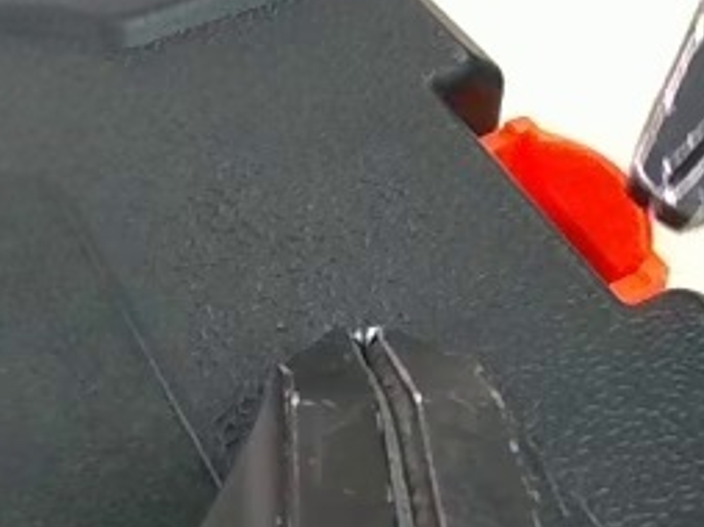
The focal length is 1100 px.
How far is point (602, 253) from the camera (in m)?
0.119
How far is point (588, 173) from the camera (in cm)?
12.5
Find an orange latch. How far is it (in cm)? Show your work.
Pixel: (577, 195)
Edge pixels: (517, 118), (663, 285)
Apparent size = √((663 - 517)² + (285 - 118)²) = 222 px
True size ≈ 2.6 cm
Depth = focal length × true size / apparent size = 1100 × 2.6 / 222 = 12.9 cm
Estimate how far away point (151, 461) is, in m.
0.097
